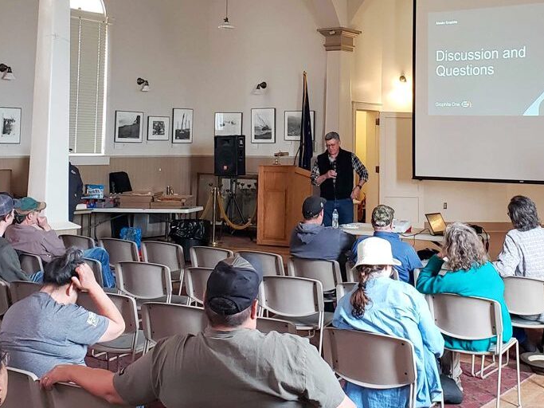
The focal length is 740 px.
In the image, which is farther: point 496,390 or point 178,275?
point 178,275

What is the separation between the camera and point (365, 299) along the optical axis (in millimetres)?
3663

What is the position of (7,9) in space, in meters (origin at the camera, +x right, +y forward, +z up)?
(-3.81, 10.77, 2.80)

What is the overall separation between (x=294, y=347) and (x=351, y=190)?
699cm

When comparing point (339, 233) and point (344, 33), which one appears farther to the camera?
point (344, 33)

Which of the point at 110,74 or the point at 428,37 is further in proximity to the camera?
the point at 110,74

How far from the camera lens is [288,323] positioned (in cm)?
362

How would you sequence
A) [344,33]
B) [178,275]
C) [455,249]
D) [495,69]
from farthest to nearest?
[344,33] → [495,69] → [178,275] → [455,249]

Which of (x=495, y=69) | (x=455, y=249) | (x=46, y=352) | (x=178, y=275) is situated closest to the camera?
(x=46, y=352)

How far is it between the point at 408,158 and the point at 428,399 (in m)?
8.95

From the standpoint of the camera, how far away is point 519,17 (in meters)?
9.61

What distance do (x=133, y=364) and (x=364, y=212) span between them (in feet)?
37.7

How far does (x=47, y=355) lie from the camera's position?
328 cm

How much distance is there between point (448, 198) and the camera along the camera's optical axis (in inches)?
495

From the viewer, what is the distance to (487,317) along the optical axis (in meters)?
4.32

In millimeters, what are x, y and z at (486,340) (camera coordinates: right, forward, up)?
(1307, 4496, -833)

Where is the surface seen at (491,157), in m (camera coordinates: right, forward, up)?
(3.03, 10.21, 0.65)

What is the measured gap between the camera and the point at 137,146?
12639mm

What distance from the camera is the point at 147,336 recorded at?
425 centimetres

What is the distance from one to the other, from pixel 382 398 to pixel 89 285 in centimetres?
153

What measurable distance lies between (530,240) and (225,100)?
343 inches

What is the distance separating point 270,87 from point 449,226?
8.67 meters

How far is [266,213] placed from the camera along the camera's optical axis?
437 inches
